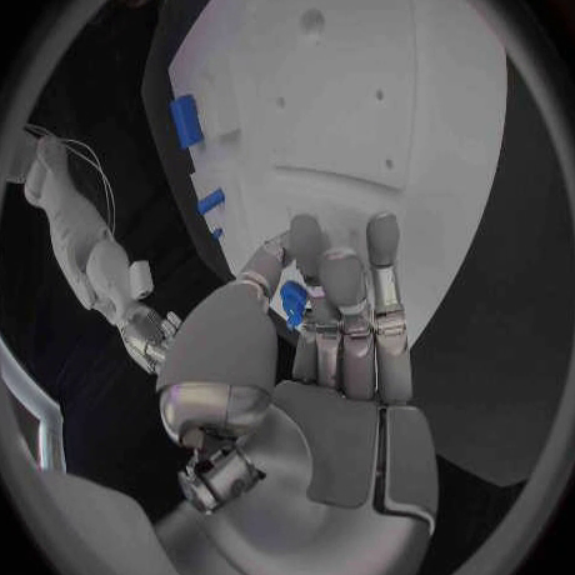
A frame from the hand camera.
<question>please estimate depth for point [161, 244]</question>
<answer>The distance from the camera to point [161, 244] is 82.7 centimeters.</answer>
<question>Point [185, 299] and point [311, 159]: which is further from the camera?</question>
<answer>Between point [185, 299] and point [311, 159], the greater distance from the camera belongs to point [185, 299].</answer>
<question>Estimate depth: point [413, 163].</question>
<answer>Relative to the camera, point [413, 163] sits at a depth of 6.9 centimeters.</answer>
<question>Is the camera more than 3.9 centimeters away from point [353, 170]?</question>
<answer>Yes</answer>
